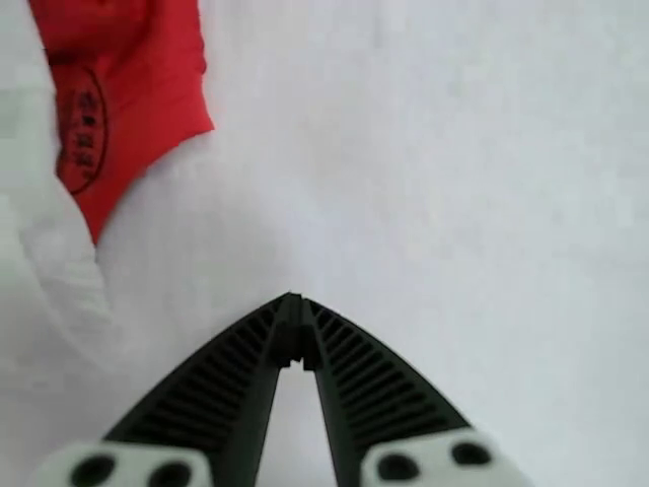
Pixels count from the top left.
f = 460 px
Operator: Compare pixel 362,101 with pixel 147,458: which one is closer to the camera?
Robot: Of pixel 362,101 and pixel 147,458, nearest the camera position is pixel 147,458.
Operator: how far past pixel 523,30 is pixel 310,288, depth-wise
Robot: The depth of pixel 310,288 exceeds that of pixel 523,30 by 0.9 inches.
Operator: Depth of pixel 337,334 from the viewer?
Robot: Relative to the camera, pixel 337,334 sits at a depth of 4.3 inches.
Operator: Give the 3D distance separating pixel 147,458 and pixel 470,155.
Robot: The segment joining pixel 147,458 and pixel 470,155 has a length of 4.0 inches.
Operator: From the camera, how far is pixel 219,231?
Robot: Measured from the camera, pixel 219,231 is 5.3 inches away.
Operator: How far into the scene is pixel 470,155, counting from the camera?
Robot: Pixel 470,155 sits 4.9 inches from the camera.
